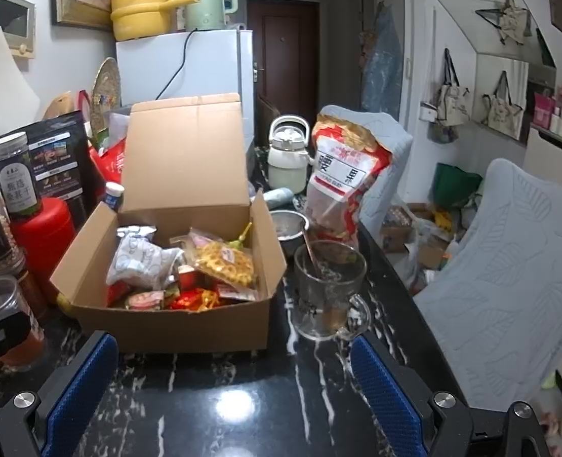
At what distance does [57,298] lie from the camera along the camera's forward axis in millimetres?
355

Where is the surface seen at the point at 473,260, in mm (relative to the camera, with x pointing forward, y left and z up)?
(647, -469, -68)

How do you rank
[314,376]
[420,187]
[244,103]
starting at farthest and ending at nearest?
[420,187]
[244,103]
[314,376]

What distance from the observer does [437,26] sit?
1.583 m

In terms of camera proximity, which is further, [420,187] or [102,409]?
[420,187]

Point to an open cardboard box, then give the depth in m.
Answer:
(169, 330), 0.320 m

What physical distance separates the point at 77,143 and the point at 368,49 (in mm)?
2328

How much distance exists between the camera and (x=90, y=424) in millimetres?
244

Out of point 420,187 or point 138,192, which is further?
point 420,187

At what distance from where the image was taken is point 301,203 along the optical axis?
0.751 meters

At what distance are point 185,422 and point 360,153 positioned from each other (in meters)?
0.445

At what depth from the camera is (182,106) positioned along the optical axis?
0.575 m

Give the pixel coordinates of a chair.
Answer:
(519, 264)

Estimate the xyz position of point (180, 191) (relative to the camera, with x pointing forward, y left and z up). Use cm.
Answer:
(51.5, 17.2, 6.5)

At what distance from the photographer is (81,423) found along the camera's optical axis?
0.231ft

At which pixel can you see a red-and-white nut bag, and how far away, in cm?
[342, 178], 49.7 cm

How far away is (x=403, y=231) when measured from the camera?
5.870ft

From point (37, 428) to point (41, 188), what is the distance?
1.622ft

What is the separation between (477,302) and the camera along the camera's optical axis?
60.1cm

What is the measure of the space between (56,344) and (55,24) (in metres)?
0.866

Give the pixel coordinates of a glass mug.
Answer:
(327, 294)

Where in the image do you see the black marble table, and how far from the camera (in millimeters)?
(241, 435), 268 millimeters
